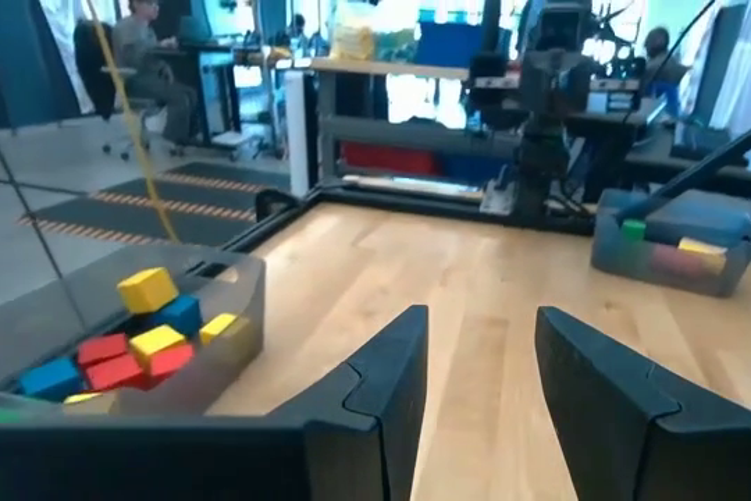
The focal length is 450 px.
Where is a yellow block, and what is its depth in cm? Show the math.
Location: (148, 290)
Opposite edges: (139, 273), (157, 309)
Size in the image = √((157 − 139)² + (309 − 273)²) = 40 px
Actual size ≈ 3.6 cm
Depth = focal length × actual size ÷ size in the image = 450 × 3.6 ÷ 40 = 40.5 cm
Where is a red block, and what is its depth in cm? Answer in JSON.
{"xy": [100, 348], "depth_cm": 35.5}
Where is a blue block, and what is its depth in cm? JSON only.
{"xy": [178, 315], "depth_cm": 41.0}
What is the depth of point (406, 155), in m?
2.911
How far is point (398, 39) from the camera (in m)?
2.943
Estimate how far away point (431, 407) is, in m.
0.369
